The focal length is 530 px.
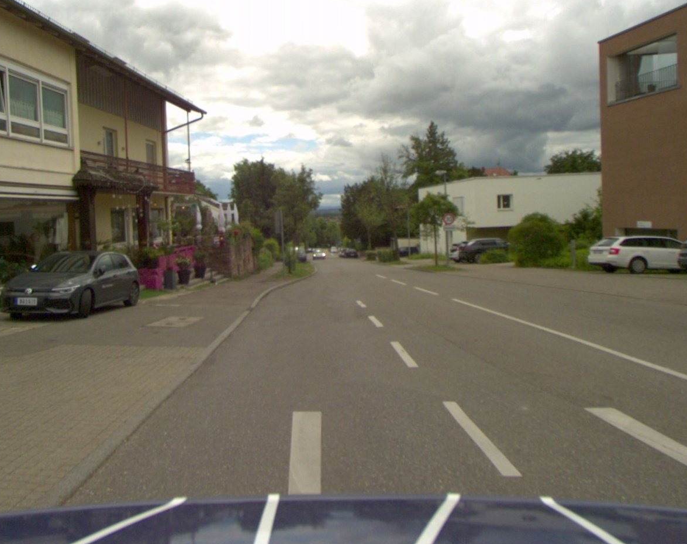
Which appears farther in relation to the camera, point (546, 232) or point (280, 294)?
point (546, 232)

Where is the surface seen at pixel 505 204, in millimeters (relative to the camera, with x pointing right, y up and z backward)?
(18002, 7957, -63721)

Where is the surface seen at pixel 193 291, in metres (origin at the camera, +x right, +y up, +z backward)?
(-5.78, -0.72, -19.62)

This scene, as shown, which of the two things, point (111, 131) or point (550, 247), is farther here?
point (550, 247)

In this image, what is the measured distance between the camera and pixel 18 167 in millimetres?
11817

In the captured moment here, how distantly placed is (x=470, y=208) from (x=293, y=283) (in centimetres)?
3400

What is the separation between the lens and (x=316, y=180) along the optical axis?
31377 mm

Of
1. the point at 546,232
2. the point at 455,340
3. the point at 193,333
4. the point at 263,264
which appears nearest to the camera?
the point at 455,340

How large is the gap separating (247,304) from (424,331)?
6.68m

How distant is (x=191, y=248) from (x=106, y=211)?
500cm

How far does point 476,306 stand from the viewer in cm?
1345

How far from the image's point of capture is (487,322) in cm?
1082

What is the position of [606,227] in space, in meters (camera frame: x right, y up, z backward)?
(13.23, 2.40, -29.39)

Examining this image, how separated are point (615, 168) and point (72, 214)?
84.3 feet

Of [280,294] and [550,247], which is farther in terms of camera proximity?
[550,247]

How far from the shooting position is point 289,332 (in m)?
9.99

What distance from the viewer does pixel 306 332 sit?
10.0m

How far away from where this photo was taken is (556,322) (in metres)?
10.8

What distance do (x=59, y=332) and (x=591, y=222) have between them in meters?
43.3

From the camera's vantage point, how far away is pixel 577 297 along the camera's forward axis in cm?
1566

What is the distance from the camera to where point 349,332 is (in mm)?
9832

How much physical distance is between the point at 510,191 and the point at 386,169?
1463 cm

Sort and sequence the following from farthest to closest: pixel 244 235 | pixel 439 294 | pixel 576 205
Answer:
1. pixel 576 205
2. pixel 244 235
3. pixel 439 294
